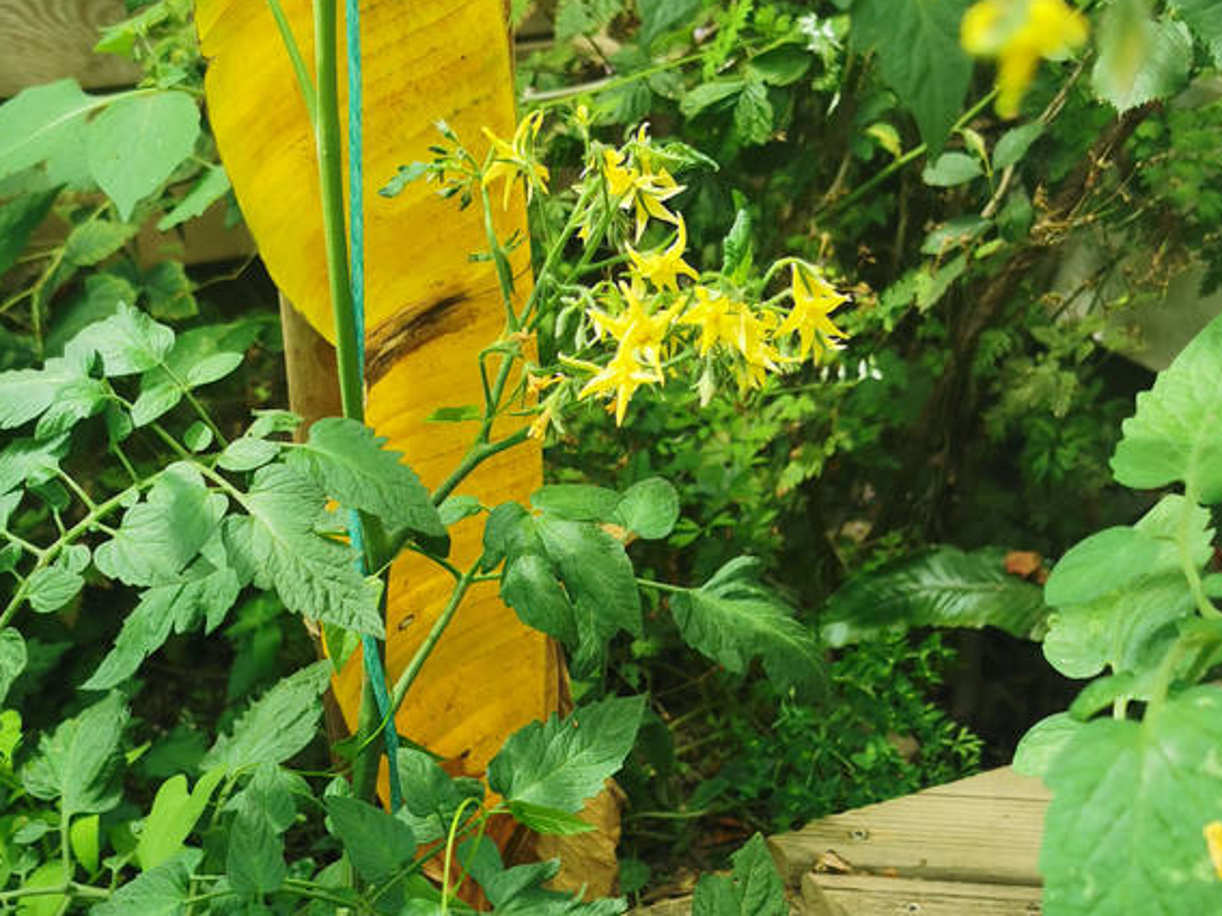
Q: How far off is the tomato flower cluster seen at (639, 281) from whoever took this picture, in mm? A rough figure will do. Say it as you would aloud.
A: Five hundred ninety-two millimetres.
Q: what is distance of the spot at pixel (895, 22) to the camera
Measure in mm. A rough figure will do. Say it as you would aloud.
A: Three hundred eighty-two millimetres.
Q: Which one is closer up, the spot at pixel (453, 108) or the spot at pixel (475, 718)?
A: The spot at pixel (453, 108).
